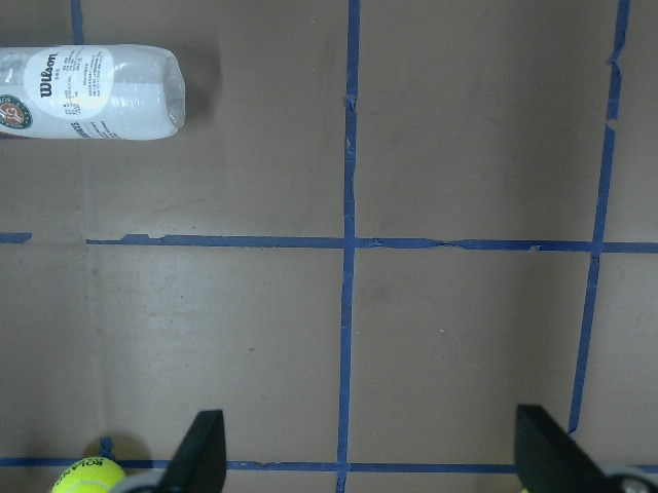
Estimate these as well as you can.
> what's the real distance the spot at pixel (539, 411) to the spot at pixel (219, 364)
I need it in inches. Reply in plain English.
About 15.1 in, straight-line.
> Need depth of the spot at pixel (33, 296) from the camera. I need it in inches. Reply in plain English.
Close to 18.1 in.
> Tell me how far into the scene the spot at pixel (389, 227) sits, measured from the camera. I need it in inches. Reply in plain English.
I'd estimate 17.7 in.
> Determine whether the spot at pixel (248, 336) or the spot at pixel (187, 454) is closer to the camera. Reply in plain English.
Going with the spot at pixel (187, 454).
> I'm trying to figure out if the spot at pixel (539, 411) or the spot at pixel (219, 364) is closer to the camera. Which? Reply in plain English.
Going with the spot at pixel (539, 411).
